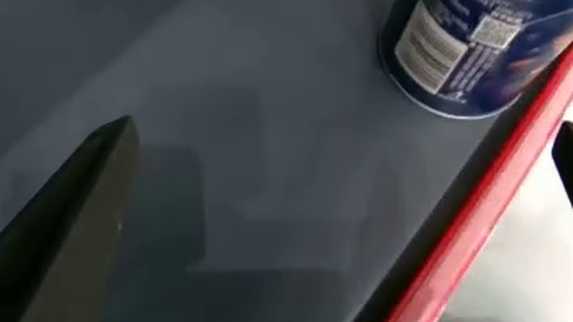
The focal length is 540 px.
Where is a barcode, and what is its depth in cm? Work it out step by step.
Pixel: (429, 51)
Endpoints: (406, 30), (451, 72)
Span in the image = √((451 - 406)² + (72 - 30)²) = 62 px
True span ≈ 2.4 cm
Depth = focal length × true span / span in the image = 540 × 2.4 / 62 = 20.9 cm
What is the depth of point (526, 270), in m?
1.221
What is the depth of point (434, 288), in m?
0.214
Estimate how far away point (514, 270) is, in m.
1.213
